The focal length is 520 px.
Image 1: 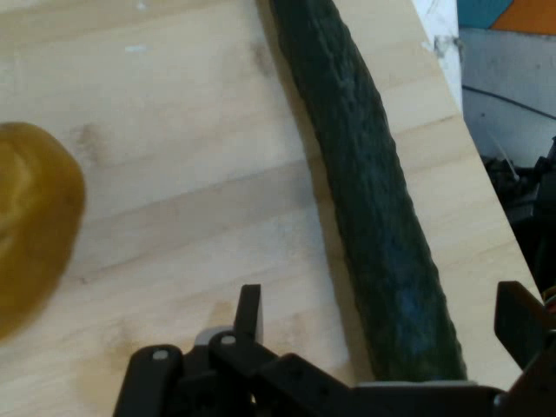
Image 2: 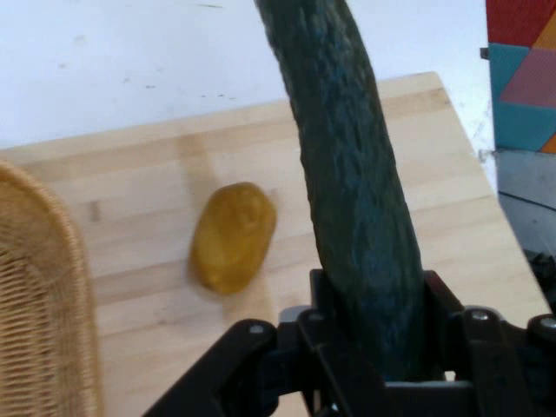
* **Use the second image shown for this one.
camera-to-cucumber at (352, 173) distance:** 0.156 meters
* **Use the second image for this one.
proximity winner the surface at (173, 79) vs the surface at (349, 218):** The surface at (349, 218)
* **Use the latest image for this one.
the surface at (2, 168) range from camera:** 0.384 meters
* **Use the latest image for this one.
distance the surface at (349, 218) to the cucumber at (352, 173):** 0.013 meters
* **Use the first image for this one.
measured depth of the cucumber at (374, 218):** 0.228 meters
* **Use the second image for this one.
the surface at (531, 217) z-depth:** 1.052 meters
